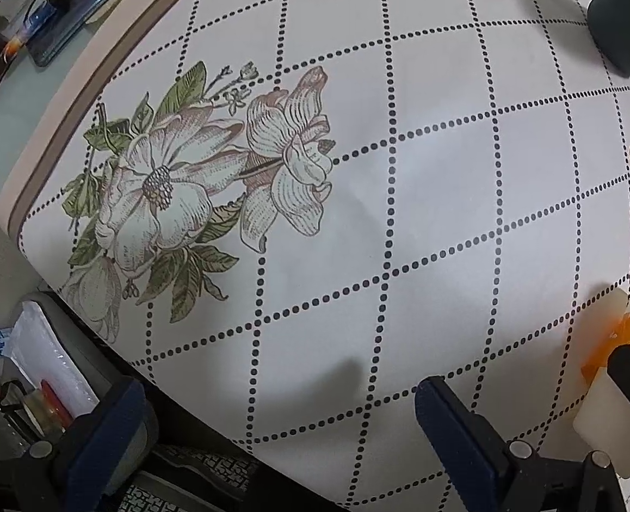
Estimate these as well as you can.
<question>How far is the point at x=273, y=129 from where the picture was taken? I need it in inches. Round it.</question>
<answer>6</answer>
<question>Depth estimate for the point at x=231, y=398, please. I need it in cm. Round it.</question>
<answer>15</answer>
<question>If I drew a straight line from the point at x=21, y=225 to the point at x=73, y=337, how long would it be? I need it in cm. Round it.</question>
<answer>42</answer>
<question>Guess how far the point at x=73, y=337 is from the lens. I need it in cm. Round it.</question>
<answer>47</answer>
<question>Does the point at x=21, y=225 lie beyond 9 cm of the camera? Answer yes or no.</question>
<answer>Yes.</answer>
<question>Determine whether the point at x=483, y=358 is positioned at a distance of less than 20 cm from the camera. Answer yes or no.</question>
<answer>Yes.</answer>
